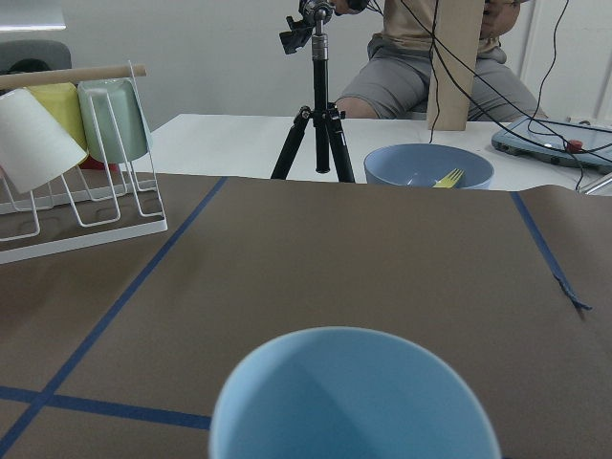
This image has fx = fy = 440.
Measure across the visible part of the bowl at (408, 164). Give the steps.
Physical size ≈ 19.6 cm
Opposite edges: (364, 163), (492, 168)
Size in the image = √((492 - 364)² + (168 - 163)²) = 128 px
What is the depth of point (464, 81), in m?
1.08
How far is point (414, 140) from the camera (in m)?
1.08
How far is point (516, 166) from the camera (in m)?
0.92
